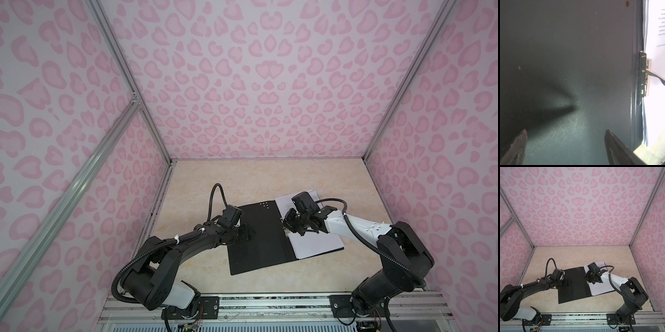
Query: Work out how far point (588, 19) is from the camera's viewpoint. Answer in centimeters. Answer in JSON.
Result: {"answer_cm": 11.0}
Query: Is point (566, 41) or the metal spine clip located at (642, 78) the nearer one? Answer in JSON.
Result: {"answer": "point (566, 41)"}
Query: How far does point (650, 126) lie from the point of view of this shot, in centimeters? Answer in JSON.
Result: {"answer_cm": 25.4}
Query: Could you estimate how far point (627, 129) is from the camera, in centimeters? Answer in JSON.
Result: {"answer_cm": 19.8}
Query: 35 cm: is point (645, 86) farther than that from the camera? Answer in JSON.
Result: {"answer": false}
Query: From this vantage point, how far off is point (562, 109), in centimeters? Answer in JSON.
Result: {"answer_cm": 10.7}
